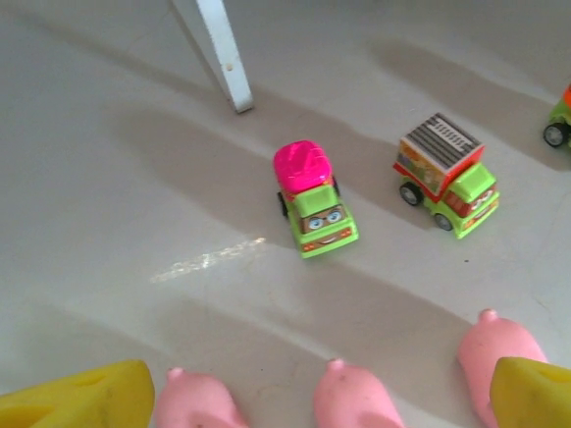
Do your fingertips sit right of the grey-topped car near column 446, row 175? no
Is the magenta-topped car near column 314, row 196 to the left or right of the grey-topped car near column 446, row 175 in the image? left
